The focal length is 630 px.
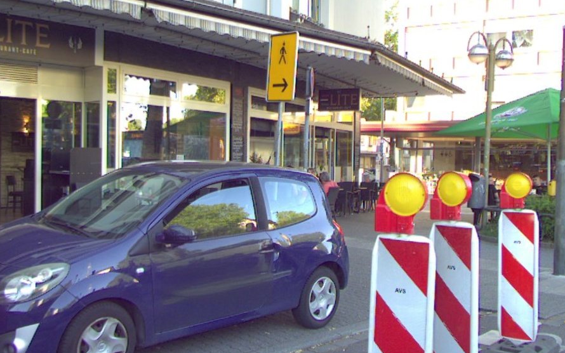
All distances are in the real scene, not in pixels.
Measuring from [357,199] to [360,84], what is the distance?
10.0 ft

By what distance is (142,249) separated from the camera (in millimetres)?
4354

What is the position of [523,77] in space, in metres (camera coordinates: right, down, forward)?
(12.10, -4.84, 33.02)

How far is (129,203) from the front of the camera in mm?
4851

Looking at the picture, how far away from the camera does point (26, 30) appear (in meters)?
9.59

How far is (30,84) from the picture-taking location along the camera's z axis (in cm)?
1039

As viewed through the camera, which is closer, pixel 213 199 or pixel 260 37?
pixel 213 199

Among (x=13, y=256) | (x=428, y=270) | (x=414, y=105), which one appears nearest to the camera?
(x=13, y=256)

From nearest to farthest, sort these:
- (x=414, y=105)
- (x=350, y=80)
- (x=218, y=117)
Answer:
(x=218, y=117), (x=350, y=80), (x=414, y=105)

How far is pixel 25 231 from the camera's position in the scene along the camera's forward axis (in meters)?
4.53

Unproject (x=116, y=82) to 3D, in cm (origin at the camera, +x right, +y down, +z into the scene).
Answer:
(-287, -156, 1067)

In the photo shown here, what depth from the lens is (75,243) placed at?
4226 mm

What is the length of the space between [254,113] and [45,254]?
1067 centimetres

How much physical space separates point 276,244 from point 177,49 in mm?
7577

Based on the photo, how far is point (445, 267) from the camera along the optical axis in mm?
9264

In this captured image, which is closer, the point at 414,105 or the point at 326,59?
the point at 326,59

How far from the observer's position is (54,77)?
10.7 m

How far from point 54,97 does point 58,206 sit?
6036 mm

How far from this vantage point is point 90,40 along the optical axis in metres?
10.4

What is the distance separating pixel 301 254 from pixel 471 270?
4312 mm

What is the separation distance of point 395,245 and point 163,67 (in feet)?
17.3

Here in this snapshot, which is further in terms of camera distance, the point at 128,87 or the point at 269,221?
the point at 128,87

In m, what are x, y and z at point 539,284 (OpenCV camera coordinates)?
(3.19, 1.30, 8.21)
